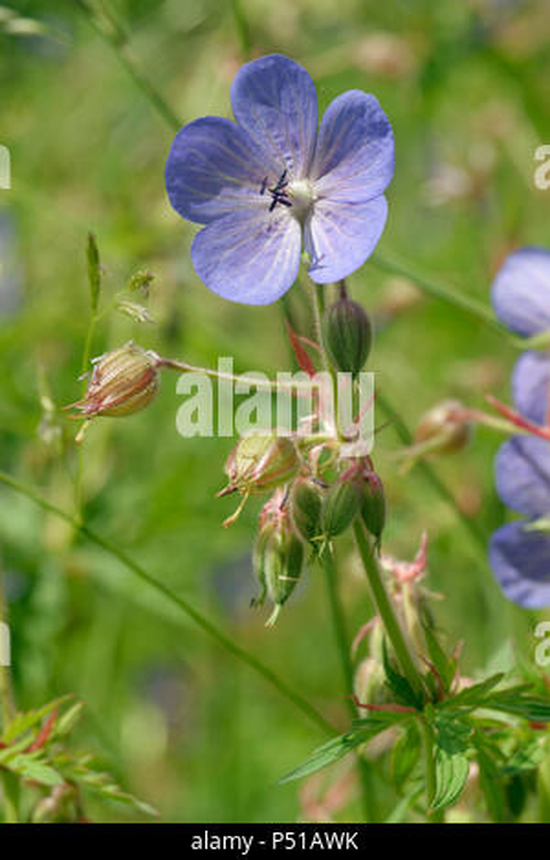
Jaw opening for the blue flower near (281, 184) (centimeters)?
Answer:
3.5
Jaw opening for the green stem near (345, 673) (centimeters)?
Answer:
0.2
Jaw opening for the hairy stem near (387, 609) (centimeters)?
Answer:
0.2
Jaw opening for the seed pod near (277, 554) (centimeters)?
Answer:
0.7
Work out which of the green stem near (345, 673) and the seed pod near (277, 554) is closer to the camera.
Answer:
seed pod
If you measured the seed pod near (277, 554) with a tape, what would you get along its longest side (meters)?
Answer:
0.019
